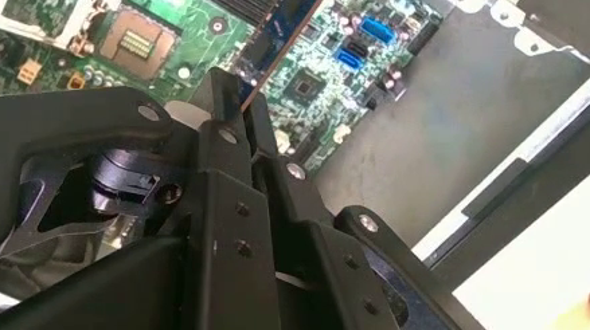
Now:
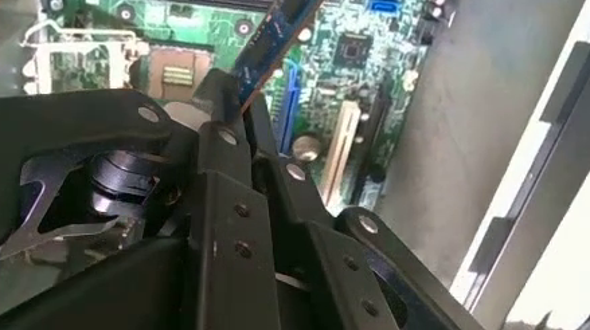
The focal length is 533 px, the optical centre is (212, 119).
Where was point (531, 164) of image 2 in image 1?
[438, 245]
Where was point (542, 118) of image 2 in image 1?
[463, 211]
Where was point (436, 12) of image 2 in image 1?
[388, 84]
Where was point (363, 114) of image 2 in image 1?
[290, 148]
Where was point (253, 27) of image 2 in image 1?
[228, 28]
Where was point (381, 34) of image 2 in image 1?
[334, 83]
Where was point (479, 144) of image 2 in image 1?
[385, 212]
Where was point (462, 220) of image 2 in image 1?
hidden
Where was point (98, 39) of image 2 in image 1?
out of view
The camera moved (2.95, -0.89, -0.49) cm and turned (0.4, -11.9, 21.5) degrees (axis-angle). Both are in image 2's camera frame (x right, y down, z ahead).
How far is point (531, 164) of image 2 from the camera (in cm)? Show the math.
Match in image 1: (438, 245)
Lens distortion: small
Without the rotation = (438, 245) rotated by (-0.4, 11.9, -21.5) degrees = (619, 139)
Shift in x = 619 - 531 = 88 px
Pixels from centre = 619 - 212 = 407 px
Depth = (focal length · move right - pixels from centre · move ahead) / shift = (533 · 2.95 - 407 · (-0.49)) / 88 = (1572.35 - (-199.43)) / 88 = 1771.78 / 88 = 20.1 cm
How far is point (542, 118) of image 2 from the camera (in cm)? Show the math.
Match in image 1: (463, 211)
Lens distortion: small
Without the rotation = (463, 211) rotated by (-0.4, 11.9, -21.5) degrees = (634, 93)
Shift in x = 634 - 542 = 92 px
Pixels from centre = 634 - 212 = 422 px
Depth = (focal length · move right - pixels from centre · move ahead) / shift = (533 · 2.95 - 422 · (-0.49)) / 92 = (1572.35 - (-206.78)) / 92 = 1779.13 / 92 = 19.3 cm
